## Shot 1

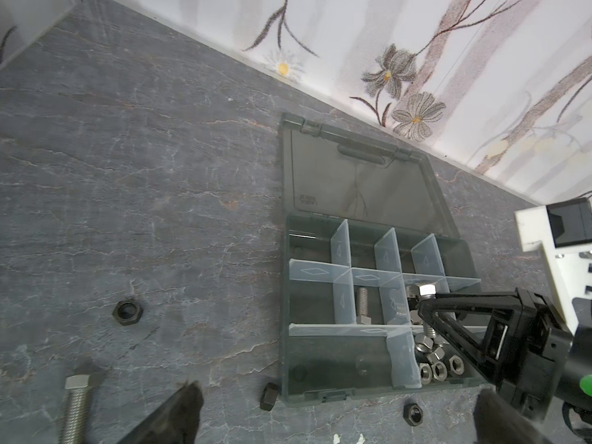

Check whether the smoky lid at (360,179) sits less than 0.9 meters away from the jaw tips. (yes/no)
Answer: Yes
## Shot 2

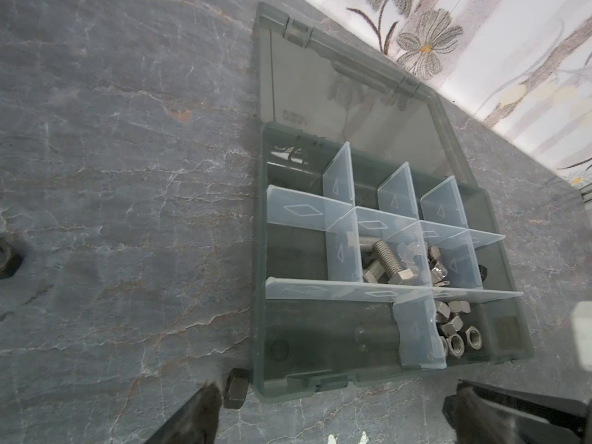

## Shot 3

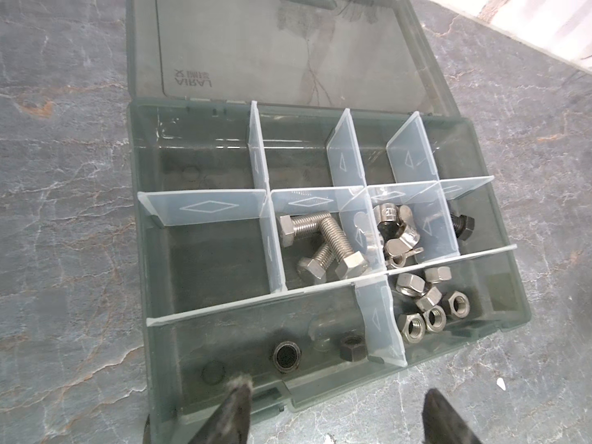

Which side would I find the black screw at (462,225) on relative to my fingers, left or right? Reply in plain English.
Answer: The black screw at (462,225) lies to the gripper's right.
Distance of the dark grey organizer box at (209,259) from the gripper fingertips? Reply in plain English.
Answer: From the fingertips, the distance to the dark grey organizer box at (209,259) comes to 0.155 meters.
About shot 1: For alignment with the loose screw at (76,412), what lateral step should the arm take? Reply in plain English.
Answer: The arm's lateral step to align the jaws with the loose screw at (76,412) is 0.208 meters left.
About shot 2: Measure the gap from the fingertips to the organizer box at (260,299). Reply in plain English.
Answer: Distance from the claw tips to the organizer box at (260,299) is estimated at 0.100 meters.
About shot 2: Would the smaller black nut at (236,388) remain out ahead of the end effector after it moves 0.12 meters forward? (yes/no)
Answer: No
